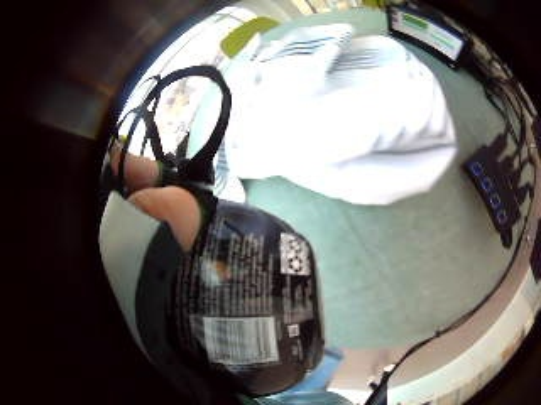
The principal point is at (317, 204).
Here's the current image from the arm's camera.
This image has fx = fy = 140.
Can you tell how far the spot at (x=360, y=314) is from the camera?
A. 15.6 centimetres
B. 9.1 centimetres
A.
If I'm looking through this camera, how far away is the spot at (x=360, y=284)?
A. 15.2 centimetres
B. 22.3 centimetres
A.
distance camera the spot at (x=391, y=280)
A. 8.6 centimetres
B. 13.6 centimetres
B.
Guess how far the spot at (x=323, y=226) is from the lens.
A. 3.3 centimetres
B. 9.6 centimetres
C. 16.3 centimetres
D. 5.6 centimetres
C.
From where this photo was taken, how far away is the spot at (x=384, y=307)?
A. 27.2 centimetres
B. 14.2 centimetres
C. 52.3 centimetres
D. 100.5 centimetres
B.
